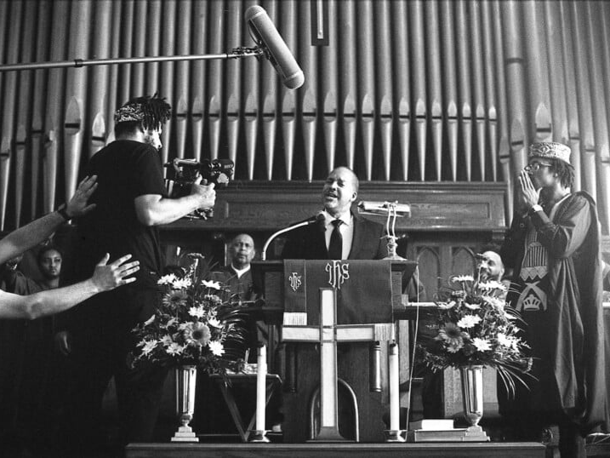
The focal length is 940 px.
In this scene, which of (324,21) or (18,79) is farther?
(18,79)

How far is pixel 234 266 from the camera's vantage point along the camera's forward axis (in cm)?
699

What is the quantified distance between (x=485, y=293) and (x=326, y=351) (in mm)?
834

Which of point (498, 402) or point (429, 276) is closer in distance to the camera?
point (498, 402)

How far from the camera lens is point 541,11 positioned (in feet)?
27.0

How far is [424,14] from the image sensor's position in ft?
27.1

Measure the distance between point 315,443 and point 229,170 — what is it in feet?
4.75

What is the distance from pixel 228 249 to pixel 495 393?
252cm

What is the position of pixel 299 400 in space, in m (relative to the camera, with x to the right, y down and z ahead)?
(-0.03, 0.77, 4.24)

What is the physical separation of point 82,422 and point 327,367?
1121 millimetres

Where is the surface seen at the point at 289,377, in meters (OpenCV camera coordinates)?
(-0.07, 0.67, 4.29)

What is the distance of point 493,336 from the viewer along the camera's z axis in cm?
436

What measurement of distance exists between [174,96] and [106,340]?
4.06m

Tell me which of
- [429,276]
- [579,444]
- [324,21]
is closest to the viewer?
[579,444]

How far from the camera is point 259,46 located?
4532 millimetres

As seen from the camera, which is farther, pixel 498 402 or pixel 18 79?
pixel 18 79

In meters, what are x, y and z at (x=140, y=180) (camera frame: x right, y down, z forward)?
(-0.76, -0.22, 4.35)

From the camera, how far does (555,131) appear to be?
786 centimetres

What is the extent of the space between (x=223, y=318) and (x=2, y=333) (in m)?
2.88

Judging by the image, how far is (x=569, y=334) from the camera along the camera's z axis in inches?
201

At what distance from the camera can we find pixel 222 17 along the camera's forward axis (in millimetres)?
8160

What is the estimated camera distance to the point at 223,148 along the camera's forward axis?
793 centimetres

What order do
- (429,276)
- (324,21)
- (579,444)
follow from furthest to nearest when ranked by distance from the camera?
1. (429,276)
2. (324,21)
3. (579,444)
